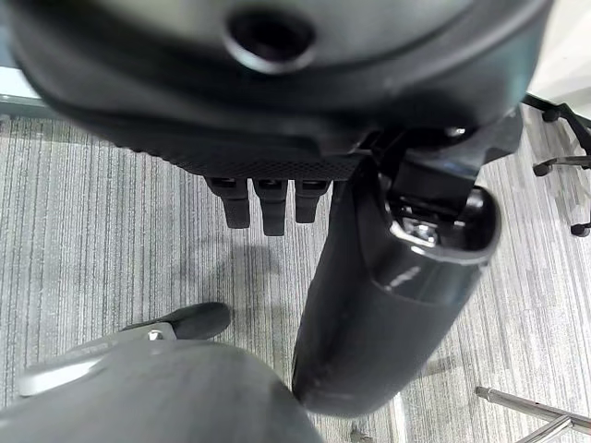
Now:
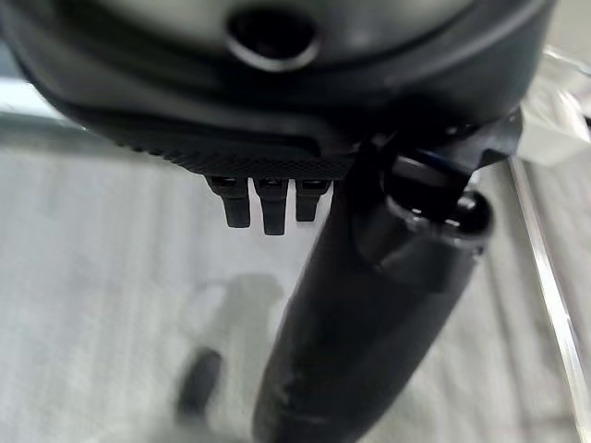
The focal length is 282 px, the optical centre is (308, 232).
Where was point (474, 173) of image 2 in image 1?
on the gripper
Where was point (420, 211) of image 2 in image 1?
on the gripper
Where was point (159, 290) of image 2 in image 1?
out of view
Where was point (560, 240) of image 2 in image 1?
hidden
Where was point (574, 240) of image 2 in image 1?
hidden
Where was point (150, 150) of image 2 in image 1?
on the gripper
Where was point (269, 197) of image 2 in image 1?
on the gripper
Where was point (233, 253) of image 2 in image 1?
[29, 253]
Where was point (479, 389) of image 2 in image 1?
hidden
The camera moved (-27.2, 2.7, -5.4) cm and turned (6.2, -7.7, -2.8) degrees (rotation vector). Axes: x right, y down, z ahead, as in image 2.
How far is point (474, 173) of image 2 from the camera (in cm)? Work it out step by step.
In image 1: it moves with the camera, so can't triangulate
Depth by eye ≈ 6.6 cm
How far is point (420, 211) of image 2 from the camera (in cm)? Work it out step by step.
In image 1: it moves with the camera, so can't triangulate
Depth by eye ≈ 7.1 cm
